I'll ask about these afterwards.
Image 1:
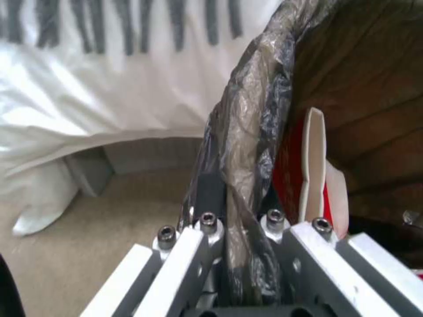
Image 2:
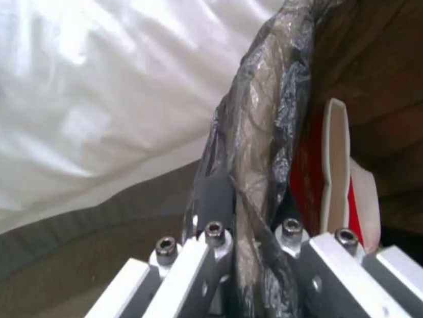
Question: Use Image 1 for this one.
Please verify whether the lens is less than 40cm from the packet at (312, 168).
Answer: Yes

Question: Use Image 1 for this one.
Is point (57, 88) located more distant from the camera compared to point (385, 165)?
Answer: Yes

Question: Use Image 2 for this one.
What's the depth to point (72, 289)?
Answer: The depth is 58.0cm.

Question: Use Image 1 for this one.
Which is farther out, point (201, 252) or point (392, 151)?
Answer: The more distant is point (392, 151).

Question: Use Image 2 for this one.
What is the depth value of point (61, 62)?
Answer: Estimated at 31.3cm.

